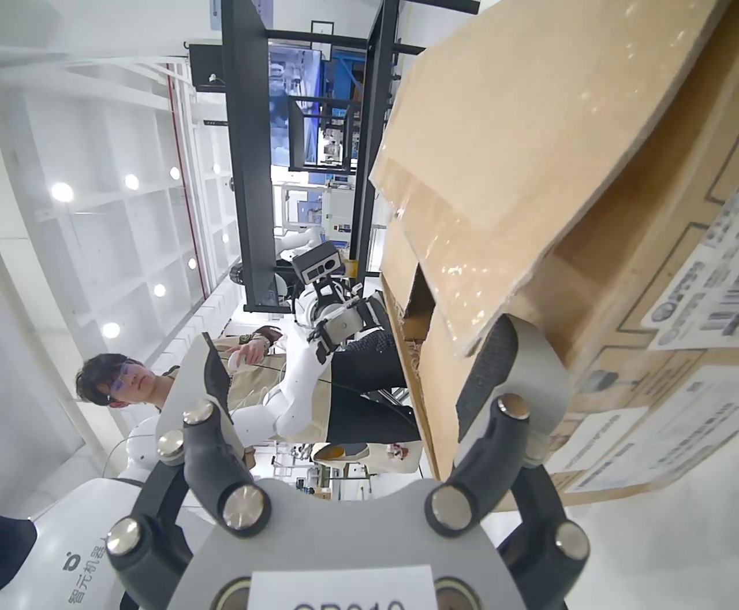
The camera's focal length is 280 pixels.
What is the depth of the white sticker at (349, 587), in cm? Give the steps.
Real span ≈ 3.2 cm
Edges: (250, 587), (434, 587)
Apparent span = 434 - 250 = 184 px
Distance = focal length · real span / apparent span = 280 · 3.2 / 184 = 4.9 cm
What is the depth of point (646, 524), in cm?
17.7
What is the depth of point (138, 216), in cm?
417.7
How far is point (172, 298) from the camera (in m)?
4.935
